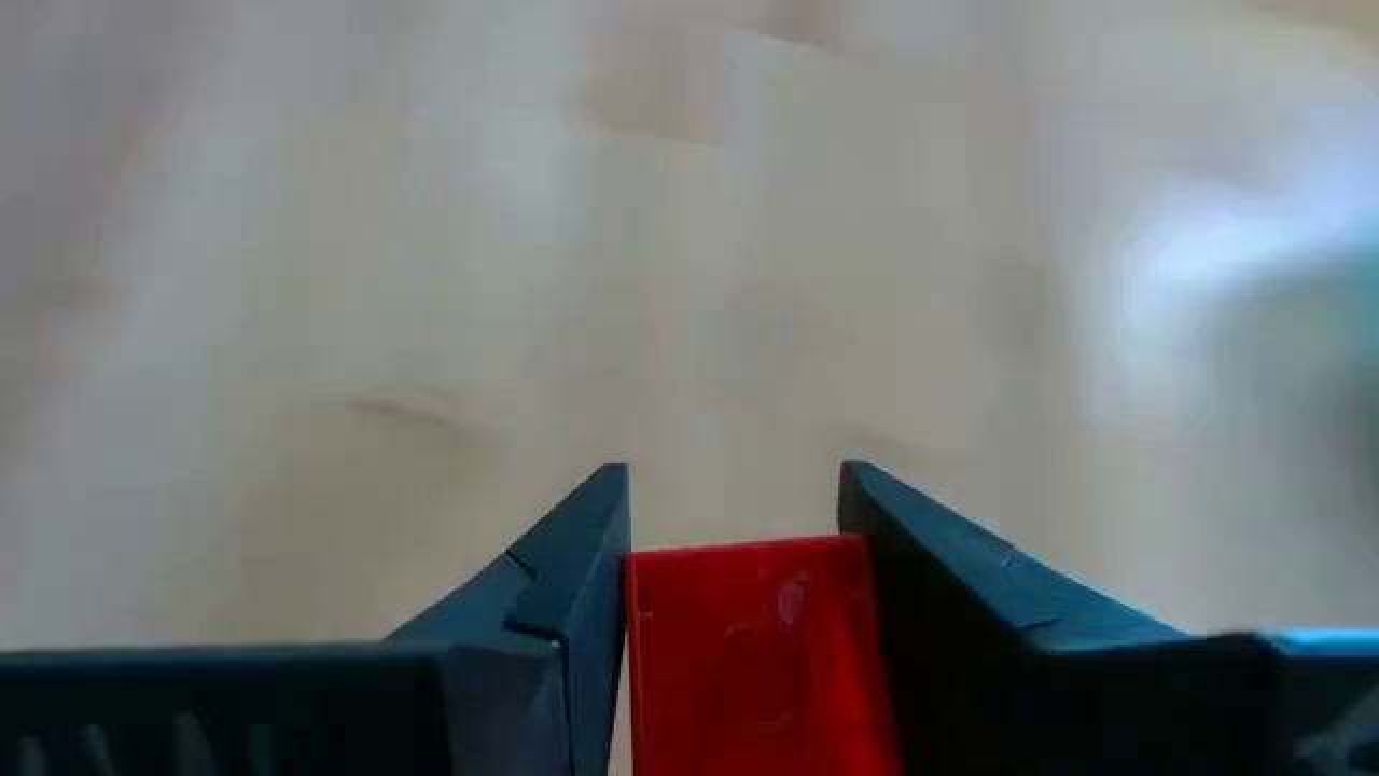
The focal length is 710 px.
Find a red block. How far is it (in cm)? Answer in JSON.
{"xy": [759, 682], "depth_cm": 7.8}
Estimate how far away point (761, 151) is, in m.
0.205
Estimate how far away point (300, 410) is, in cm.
15.4
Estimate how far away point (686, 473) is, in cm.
16.7
